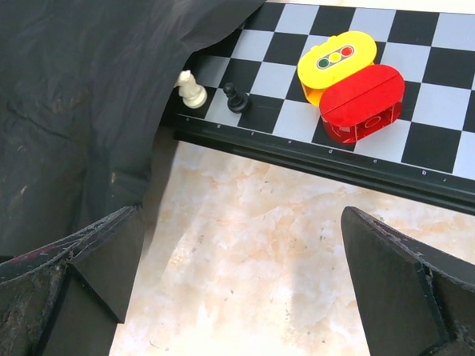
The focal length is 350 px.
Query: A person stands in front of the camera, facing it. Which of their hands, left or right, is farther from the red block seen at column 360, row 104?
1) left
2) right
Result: 2
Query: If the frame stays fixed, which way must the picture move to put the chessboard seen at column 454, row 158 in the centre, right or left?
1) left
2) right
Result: 1
